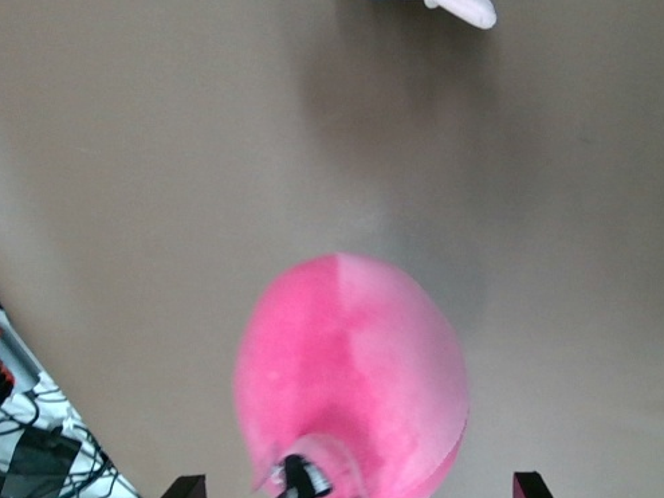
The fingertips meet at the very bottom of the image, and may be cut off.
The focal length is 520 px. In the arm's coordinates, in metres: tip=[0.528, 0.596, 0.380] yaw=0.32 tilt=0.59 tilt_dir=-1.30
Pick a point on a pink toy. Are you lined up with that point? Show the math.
Pink toy: pixel (374, 465)
Spot straight below the gripper: (390, 83)
Offset right in the image ~ -0.004 m
Offset up in the image ~ -0.119 m
Image right, in the arm's axes = (cos(yaw), sin(yaw)) = (cos(0.32), sin(0.32)) = (0.949, 0.315)
Image up, in the arm's axes = (-sin(yaw), cos(yaw)) = (-0.315, 0.949)
Move = offset right * image right + offset up * image up = -0.004 * (0.949, 0.315) + (-0.119) * (-0.315, 0.949) = (0.034, -0.114) m
Goal = tip + move = (0.528, 0.596) + (0.034, -0.114) = (0.562, 0.482) m
Distance to move = sqrt(0.034**2 + (-0.114)**2) = 0.119 m
Lined up (within 0.02 m)? 0.119 >= 0.02, so no
